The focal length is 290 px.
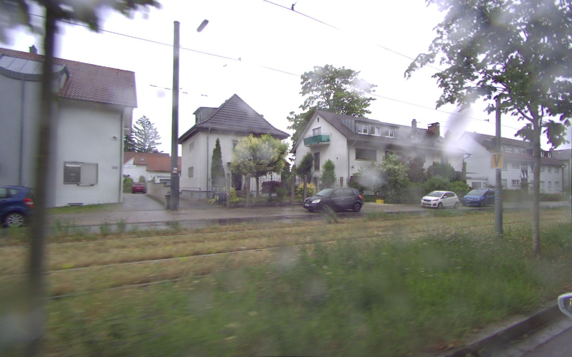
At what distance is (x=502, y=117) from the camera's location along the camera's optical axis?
7.38 meters

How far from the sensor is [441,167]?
35.0m

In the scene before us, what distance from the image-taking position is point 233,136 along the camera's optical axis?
28.3 metres

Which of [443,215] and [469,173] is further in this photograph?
[469,173]

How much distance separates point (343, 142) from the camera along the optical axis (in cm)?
3165

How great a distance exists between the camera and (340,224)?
11453 mm

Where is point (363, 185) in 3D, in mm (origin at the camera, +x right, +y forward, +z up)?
(7684, 30112, -484)

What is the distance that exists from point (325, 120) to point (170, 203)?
72.1 feet

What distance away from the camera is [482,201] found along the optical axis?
25.2 ft

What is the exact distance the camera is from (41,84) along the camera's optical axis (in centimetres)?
185

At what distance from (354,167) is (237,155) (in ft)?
47.1

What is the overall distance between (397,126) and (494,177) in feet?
71.7

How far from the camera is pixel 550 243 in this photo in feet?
20.6

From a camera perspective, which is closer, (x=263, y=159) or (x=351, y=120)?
(x=263, y=159)

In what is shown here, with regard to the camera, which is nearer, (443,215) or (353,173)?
(443,215)

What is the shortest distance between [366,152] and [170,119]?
80.5 feet

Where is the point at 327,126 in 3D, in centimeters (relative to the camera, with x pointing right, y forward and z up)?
(458, 3419, 602)

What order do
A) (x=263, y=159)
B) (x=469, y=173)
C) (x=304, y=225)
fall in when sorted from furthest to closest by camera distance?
(x=469, y=173) → (x=263, y=159) → (x=304, y=225)

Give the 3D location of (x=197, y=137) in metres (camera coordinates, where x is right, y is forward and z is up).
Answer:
(-8.38, 27.25, 3.87)

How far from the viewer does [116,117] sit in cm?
2106

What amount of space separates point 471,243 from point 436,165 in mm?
30941

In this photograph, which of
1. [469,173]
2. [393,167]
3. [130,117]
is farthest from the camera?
[469,173]

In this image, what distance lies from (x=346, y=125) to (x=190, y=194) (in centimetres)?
1861
